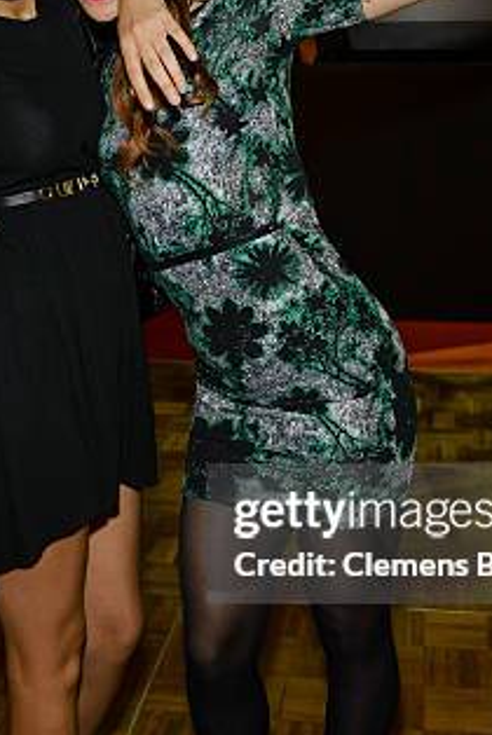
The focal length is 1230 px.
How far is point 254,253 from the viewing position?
1519 millimetres

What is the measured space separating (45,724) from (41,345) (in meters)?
0.50

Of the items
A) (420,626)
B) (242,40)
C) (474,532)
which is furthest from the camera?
(474,532)

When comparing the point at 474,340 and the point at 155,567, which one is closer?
the point at 155,567

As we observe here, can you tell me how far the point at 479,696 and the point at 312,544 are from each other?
96 centimetres

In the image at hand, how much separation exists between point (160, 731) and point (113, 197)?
114 centimetres

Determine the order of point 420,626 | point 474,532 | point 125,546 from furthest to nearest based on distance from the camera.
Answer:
point 474,532, point 420,626, point 125,546

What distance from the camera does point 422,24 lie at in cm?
604

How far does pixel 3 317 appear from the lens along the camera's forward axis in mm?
1476

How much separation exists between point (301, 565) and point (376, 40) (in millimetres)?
4895

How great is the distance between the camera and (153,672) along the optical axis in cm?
252

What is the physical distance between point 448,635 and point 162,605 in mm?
633

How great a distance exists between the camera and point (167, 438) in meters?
3.75

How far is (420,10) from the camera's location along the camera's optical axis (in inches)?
237

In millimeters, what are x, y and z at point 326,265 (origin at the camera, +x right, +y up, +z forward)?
(103, 130, 1561)

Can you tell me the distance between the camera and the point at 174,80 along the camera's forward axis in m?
1.34

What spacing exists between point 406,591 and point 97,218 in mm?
1547

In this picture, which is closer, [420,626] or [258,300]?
[258,300]

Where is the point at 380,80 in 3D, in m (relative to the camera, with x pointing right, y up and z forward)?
(0.52, 1.12, 4.74)

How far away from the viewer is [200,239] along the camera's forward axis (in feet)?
4.95

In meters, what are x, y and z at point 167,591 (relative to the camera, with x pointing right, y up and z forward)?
(-0.18, -0.50, 2.84)

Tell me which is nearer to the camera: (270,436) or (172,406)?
(270,436)

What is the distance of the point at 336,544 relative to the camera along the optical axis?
1.60 m
